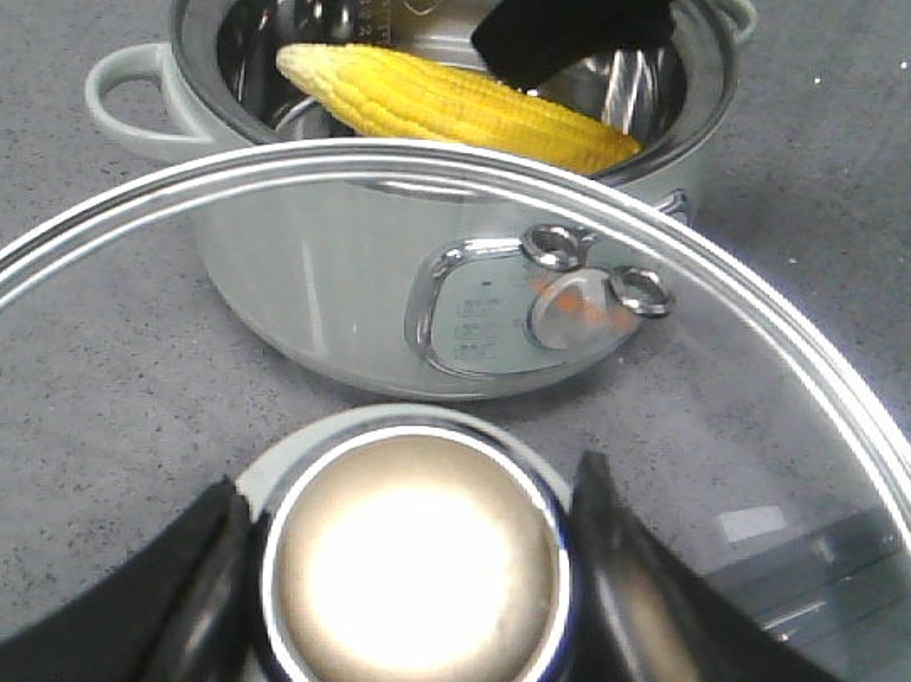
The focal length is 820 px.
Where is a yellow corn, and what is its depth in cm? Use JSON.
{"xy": [388, 91], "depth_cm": 38.4}
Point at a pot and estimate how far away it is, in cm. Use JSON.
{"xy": [228, 98], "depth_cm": 31.3}
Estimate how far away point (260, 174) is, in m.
0.17
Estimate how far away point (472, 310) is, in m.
0.31
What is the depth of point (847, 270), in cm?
47.0
